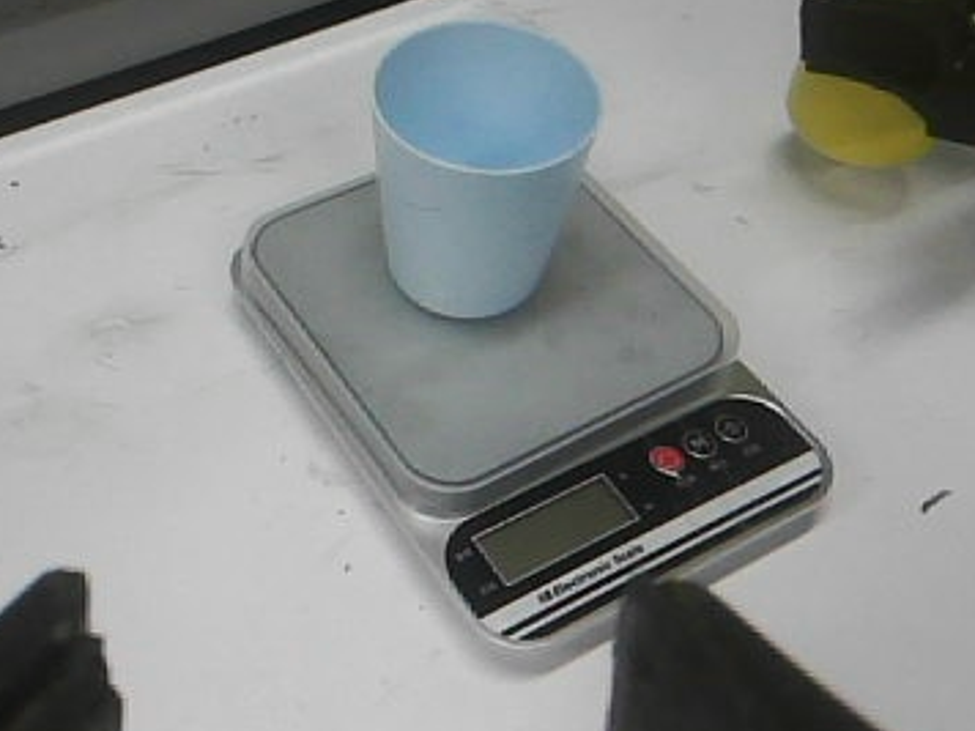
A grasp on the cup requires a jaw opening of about 6.5 centimetres.
